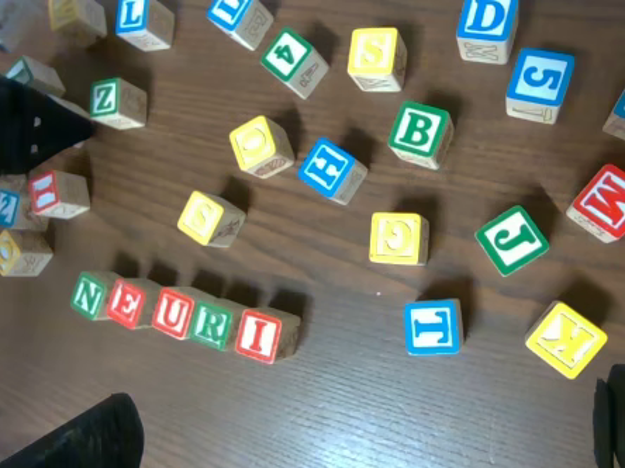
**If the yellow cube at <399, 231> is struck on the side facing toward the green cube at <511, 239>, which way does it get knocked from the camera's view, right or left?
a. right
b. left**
b. left

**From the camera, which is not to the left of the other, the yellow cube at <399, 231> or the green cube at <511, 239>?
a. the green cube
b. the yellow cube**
a. the green cube

